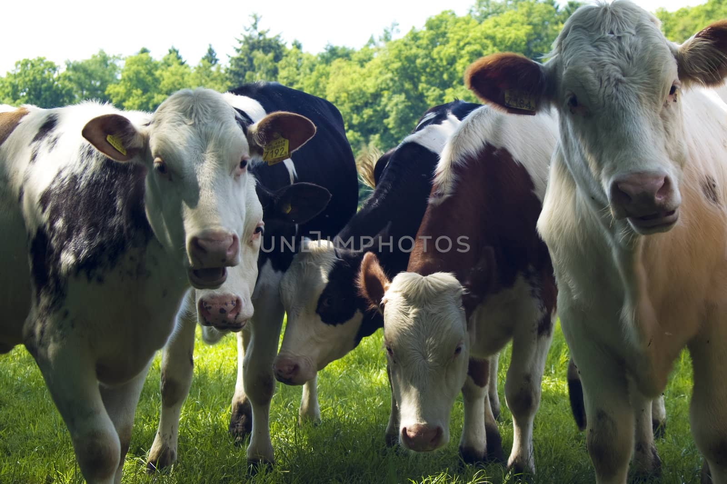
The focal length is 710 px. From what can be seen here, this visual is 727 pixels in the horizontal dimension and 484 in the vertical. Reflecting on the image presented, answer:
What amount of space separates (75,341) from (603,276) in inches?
90.9

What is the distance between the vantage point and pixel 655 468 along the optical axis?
4.26m

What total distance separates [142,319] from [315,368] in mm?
1605

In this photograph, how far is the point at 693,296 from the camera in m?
2.87

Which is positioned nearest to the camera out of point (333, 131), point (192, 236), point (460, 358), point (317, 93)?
point (192, 236)

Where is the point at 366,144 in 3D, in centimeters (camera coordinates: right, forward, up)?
(20, 4912, 673)

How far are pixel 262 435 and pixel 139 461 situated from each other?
79 centimetres

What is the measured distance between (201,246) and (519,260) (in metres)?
2.27

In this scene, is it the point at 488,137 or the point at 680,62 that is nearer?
the point at 680,62

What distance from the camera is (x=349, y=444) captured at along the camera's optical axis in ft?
14.8

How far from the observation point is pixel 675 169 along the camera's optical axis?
104 inches

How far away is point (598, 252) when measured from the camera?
120 inches

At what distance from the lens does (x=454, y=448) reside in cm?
477

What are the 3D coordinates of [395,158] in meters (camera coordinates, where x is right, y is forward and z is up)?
(0.23, 5.07, 0.59)

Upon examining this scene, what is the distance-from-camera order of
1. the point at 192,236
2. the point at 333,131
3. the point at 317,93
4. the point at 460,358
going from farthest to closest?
the point at 317,93, the point at 333,131, the point at 460,358, the point at 192,236

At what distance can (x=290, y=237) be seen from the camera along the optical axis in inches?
194

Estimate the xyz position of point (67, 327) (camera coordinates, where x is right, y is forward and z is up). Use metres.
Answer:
(-1.29, 3.12, -0.38)

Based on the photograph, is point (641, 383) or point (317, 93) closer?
point (641, 383)

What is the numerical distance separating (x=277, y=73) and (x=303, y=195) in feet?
204

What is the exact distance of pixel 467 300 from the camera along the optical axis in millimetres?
3912

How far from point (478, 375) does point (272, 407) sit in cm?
187

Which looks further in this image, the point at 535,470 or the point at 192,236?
the point at 535,470

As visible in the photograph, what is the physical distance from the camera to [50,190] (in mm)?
3334
